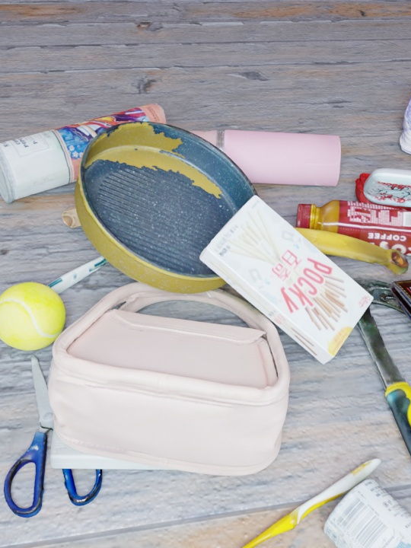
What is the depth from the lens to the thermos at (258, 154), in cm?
87.6
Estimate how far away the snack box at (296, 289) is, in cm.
66.7
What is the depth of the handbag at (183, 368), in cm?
63.6
